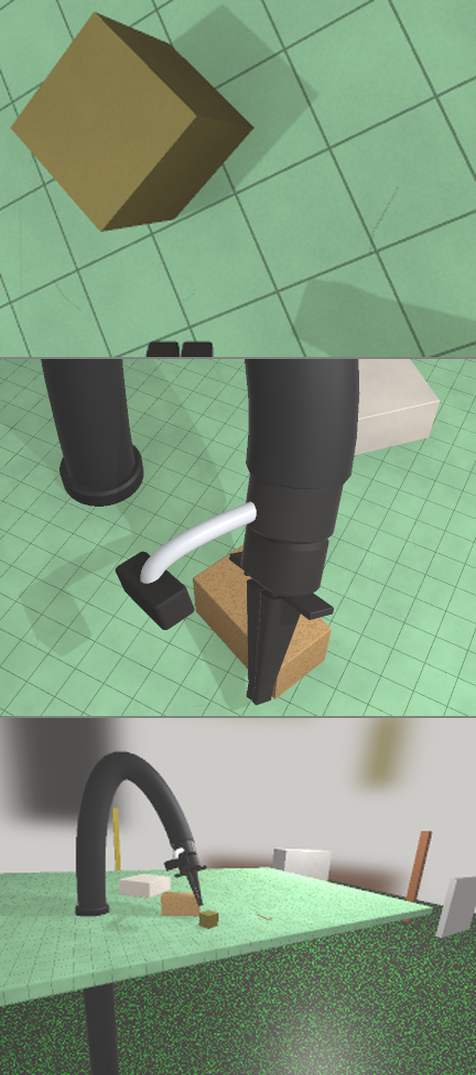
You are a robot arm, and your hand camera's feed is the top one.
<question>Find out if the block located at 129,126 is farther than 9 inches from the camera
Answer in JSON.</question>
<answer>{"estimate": false}</answer>
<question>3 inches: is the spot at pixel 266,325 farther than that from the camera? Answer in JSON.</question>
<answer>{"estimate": true}</answer>
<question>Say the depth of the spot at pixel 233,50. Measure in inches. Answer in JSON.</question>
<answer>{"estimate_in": 6.7}</answer>
